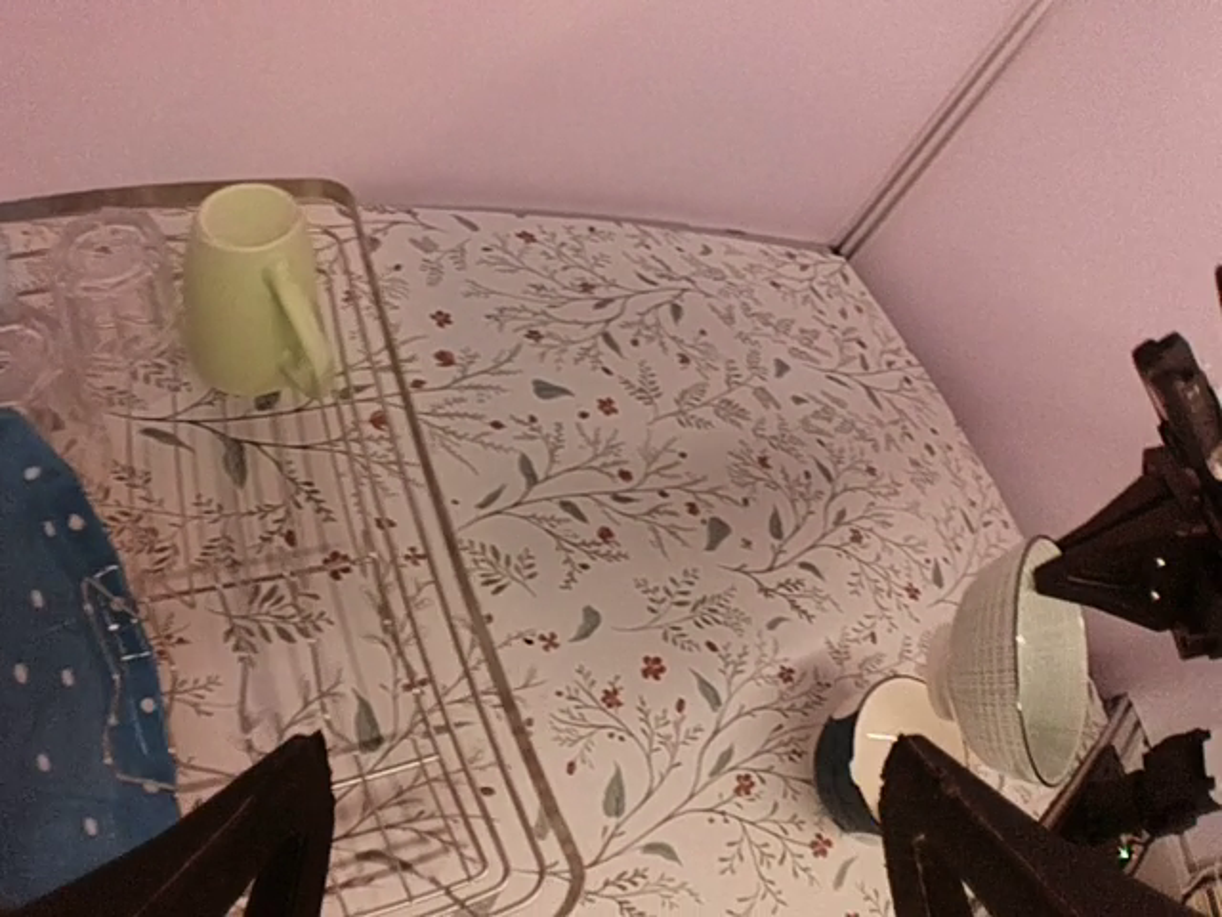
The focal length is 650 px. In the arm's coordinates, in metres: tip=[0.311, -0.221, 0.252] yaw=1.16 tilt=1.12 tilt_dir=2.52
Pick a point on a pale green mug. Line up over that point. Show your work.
Pale green mug: at (256, 339)
Spot straight below the gripper: (407, 823)
Gap right in the picture ~ -0.127 m
Gap up in the picture ~ 0.213 m
Picture right, in the arm's axes = (cos(yaw), sin(yaw)) = (cos(1.16), sin(1.16)) = (0.399, 0.917)
Picture up, in the arm's axes = (-sin(yaw), cos(yaw)) = (-0.917, 0.399)
Move = gap right * picture right + gap up * picture up = -0.127 * (0.399, 0.917) + 0.213 * (-0.917, 0.399) = (-0.246, -0.031) m
New position = tip + move = (0.311, -0.221) + (-0.246, -0.031) = (0.065, -0.252) m
Distance to move = sqrt((-0.246)**2 + (-0.031)**2) = 0.248 m
Already lined up (within 0.02 m)? 0.248 >= 0.02, so no
